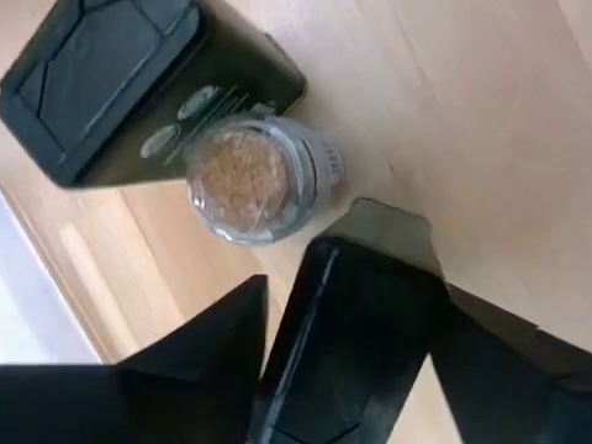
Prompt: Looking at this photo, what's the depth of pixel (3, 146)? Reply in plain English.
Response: Pixel (3, 146) has a depth from the camera of 20.3 centimetres.

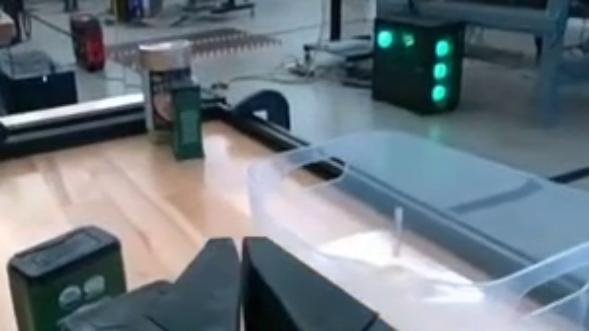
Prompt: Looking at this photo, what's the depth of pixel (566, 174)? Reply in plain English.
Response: Pixel (566, 174) has a depth from the camera of 294.5 centimetres.

